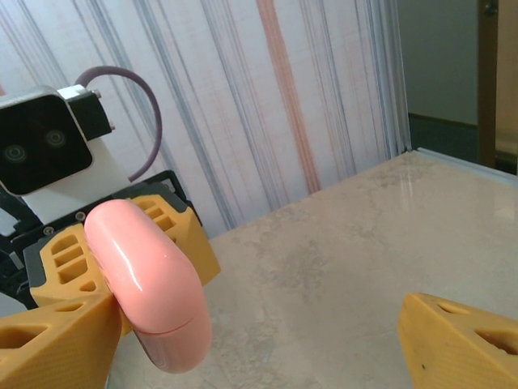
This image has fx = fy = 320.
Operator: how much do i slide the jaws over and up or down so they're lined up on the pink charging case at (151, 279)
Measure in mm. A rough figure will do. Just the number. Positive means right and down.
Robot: -29, -13
